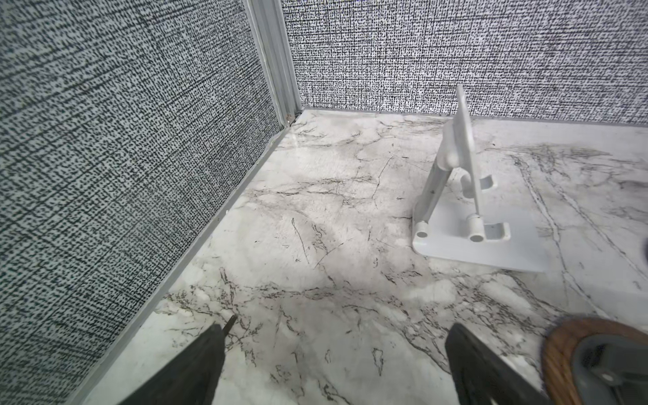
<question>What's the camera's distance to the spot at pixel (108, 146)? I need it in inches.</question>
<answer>8.8 in</answer>
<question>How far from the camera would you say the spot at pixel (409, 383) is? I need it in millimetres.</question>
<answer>159 mm</answer>
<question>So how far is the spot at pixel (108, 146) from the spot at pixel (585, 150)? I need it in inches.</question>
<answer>21.3 in</answer>
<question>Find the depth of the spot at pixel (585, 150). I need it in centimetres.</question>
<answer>28.2 cm</answer>
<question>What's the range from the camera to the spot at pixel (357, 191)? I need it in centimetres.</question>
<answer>28.1 cm</answer>
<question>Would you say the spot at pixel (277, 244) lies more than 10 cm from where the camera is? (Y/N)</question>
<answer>Y</answer>
